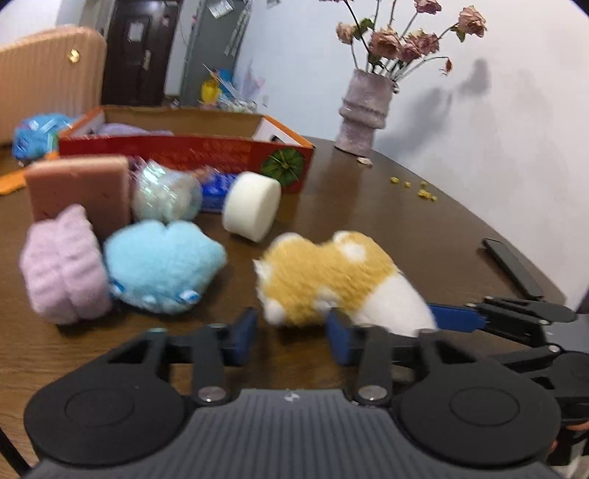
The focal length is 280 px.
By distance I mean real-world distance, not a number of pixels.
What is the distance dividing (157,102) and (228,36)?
6.953 ft

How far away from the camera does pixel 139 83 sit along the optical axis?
3.328 m

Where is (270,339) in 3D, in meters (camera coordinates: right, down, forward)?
(-0.015, 0.061, 0.173)

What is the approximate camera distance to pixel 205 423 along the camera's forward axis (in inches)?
1.87

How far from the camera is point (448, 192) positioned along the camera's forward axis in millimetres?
680

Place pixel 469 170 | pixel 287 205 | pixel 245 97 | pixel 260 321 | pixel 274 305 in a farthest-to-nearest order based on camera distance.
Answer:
pixel 245 97, pixel 469 170, pixel 287 205, pixel 260 321, pixel 274 305

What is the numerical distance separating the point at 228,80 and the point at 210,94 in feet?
1.200

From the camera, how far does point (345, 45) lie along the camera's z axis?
99.9cm

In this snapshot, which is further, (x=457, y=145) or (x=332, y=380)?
(x=457, y=145)

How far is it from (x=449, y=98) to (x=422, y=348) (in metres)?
0.817

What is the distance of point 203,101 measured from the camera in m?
2.382

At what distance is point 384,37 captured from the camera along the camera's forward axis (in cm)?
41.8

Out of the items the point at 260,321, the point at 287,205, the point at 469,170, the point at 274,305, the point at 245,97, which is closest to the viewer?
the point at 274,305

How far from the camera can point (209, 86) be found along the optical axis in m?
2.256

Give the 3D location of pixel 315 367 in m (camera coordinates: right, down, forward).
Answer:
(0.014, 0.077, 0.162)

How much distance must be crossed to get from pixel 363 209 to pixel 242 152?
0.641ft

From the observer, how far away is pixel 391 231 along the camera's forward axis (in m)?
0.360

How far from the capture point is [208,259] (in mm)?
181

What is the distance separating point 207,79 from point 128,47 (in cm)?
214.6

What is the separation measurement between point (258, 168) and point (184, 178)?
126mm

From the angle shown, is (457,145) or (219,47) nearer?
(457,145)

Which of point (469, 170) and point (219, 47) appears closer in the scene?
point (469, 170)

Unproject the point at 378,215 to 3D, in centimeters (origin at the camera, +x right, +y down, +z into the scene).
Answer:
(12.7, -4.6, 39.4)
